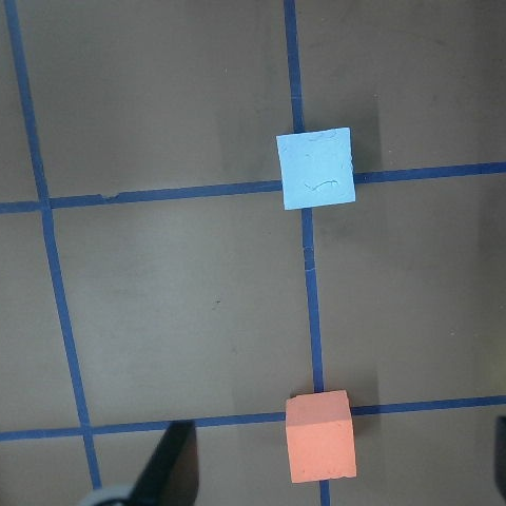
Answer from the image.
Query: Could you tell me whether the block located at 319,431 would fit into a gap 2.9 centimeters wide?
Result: nope
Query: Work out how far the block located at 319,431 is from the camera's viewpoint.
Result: about 44.8 centimeters
